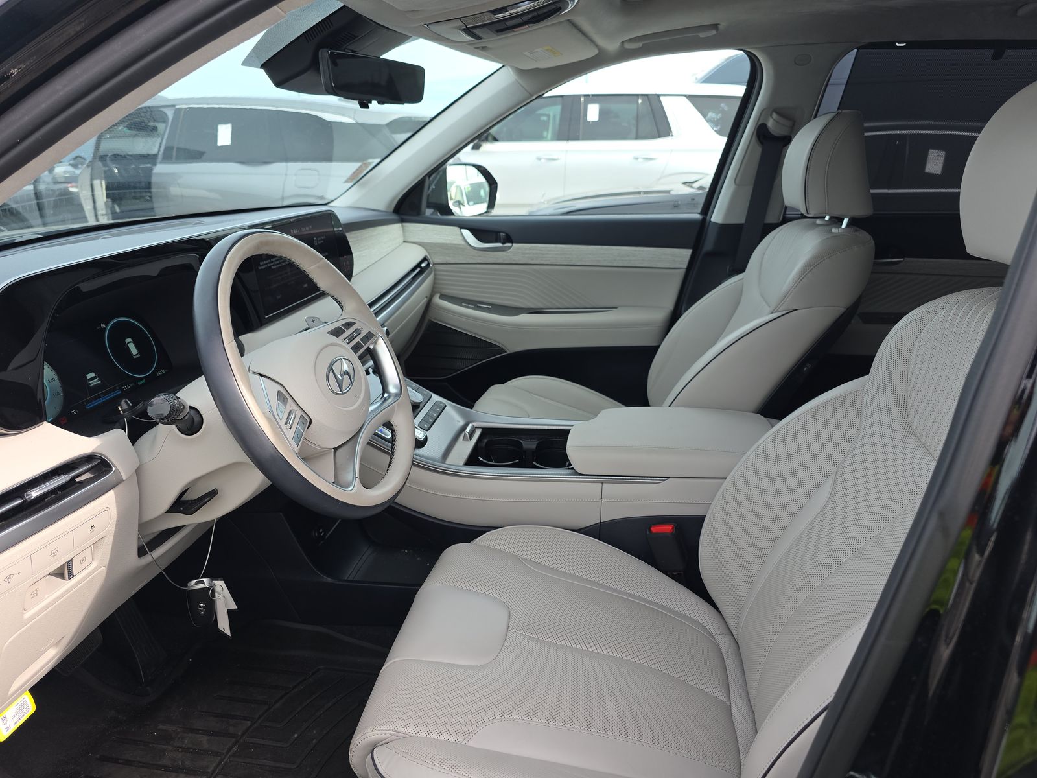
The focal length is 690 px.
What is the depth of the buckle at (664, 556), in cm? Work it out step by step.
Edges: (659, 523), (678, 582)
Actual size ≈ 10.0 cm
Size in pixels = sqrt((678 - 659)^2 + (582 - 523)^2) = 62 px
Depth = focal length * actual size / size in pixels = 690 * 10.0 / 62 = 111.3 cm
